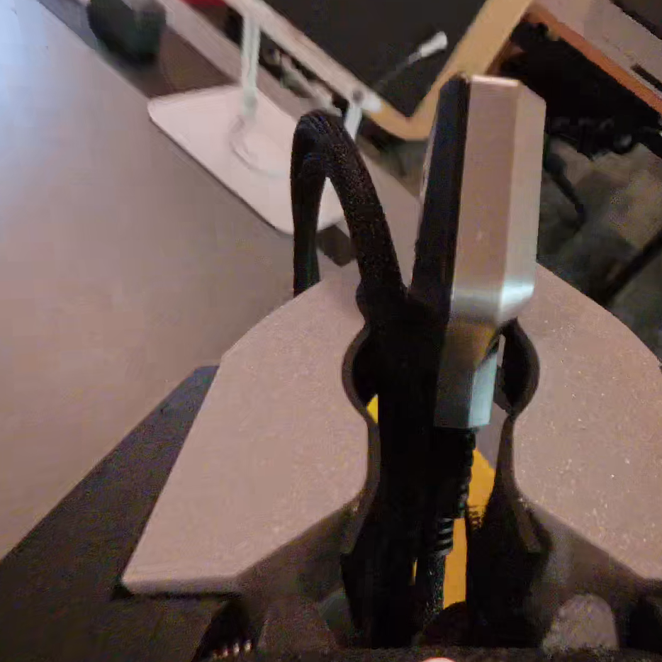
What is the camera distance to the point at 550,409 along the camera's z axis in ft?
0.266

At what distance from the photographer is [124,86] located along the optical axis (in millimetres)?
672

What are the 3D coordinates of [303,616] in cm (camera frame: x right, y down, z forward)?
(-0.1, 2.9, 6.3)

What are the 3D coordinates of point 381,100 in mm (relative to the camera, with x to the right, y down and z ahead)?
(55, -214, 515)

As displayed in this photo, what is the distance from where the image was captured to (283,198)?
0.639 metres

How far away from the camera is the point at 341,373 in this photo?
9.4 cm

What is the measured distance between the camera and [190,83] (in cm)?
71.8

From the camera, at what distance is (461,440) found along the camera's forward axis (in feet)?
0.354

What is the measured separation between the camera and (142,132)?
634 millimetres

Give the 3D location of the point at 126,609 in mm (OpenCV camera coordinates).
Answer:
(-20, 29, 68)

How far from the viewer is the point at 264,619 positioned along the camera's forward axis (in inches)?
2.65

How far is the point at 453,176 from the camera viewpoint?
0.082 metres
